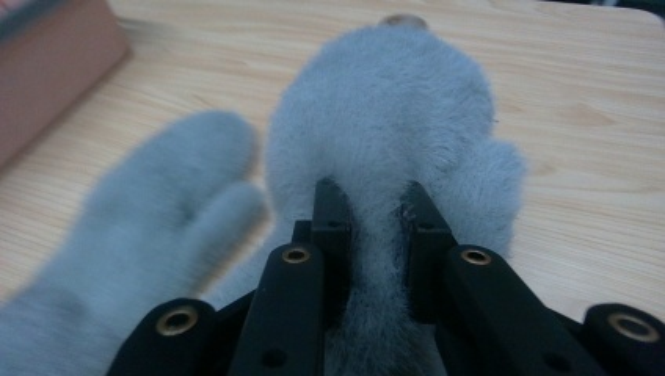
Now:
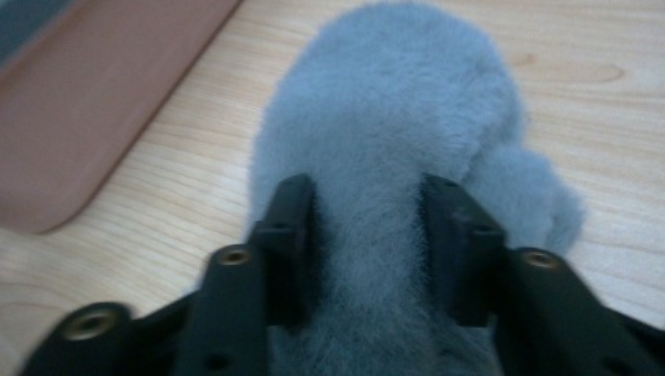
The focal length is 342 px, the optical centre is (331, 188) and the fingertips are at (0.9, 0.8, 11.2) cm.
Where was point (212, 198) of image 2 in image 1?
[59, 205]
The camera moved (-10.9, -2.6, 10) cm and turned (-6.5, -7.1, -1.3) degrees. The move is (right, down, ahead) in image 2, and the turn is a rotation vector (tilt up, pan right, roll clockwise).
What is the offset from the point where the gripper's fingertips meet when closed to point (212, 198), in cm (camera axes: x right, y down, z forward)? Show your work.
Match in image 1: (59, 205)
Lens distortion: small
With the camera's turn undone = (59, 205) rotated by (6.5, 7.1, 1.3) degrees = (122, 161)
Shift in x = 122 - 212 = -90 px
Pixels from centre = 122 - 331 = -209 px
Depth = (focal length × move right - pixels from centre × move ahead) / shift = (342 × (-10.9) - (-209) × 10) / (-90) = (-3727.8 - (-2090)) / (-90) = -1637.8 / (-90) = 18.2 cm
Right of the camera = (x - centre x) × depth / focal length = (212 - 331) × 18.2 / 342 = -6.3 cm
Down from the camera = (y - centre y) × depth / focal length = (198 - 188) × 18.2 / 342 = 0.5 cm
From the fingertips = (right, down, depth) - fingertips = (-6.3, 0.5, 18.2) - (0.9, 0.8, 11.2) = (-7.2, -0.3, 7.0) cm
Between the fingers? no
